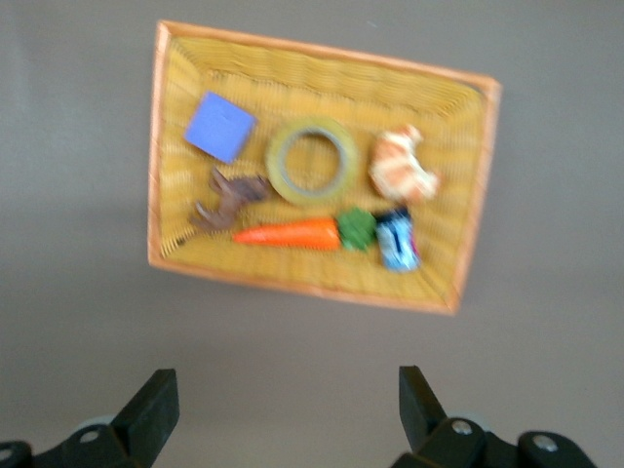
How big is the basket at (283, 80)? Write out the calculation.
Physical size ≈ 40.0 cm
Opposite edges: (150, 143), (484, 197)
Size in the image = sqrt((484 - 150)^2 + (197 - 143)^2) = 338 px
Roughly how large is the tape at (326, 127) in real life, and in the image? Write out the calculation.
Physical size ≈ 11.6 cm
Opposite edges: (267, 167), (358, 152)
Size in the image = sqrt((358 - 267)^2 + (167 - 152)^2) = 92 px
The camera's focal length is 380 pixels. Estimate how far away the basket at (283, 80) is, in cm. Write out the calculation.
Depth = focal length * physical size / size in the image = 380 * 40.0 / 338 = 45.0 cm
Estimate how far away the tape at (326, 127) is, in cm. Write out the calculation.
Depth = focal length * physical size / size in the image = 380 * 11.6 / 92 = 47.9 cm
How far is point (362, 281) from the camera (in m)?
0.491
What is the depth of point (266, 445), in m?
0.572
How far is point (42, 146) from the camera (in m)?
0.501
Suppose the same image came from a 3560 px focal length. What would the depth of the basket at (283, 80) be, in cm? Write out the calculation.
Depth = focal length * physical size / size in the image = 3560 * 40.0 / 338 = 421.3 cm
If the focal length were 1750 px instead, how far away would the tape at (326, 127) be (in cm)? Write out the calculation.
Depth = focal length * physical size / size in the image = 1750 * 11.6 / 92 = 220.7 cm
